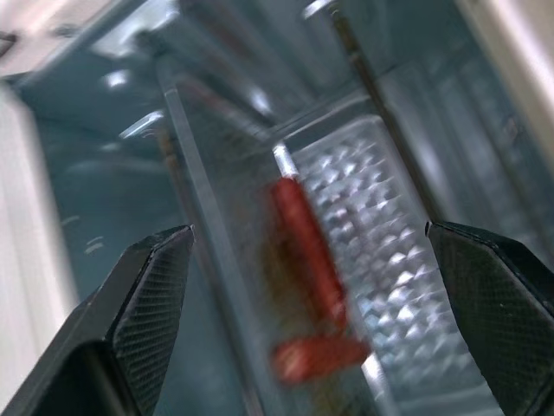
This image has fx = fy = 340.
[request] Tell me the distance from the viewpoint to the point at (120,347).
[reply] 6 centimeters.
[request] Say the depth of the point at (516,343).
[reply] 6 centimeters.
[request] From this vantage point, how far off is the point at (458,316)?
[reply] 8 centimeters.
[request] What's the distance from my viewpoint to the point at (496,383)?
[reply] 7 centimeters.
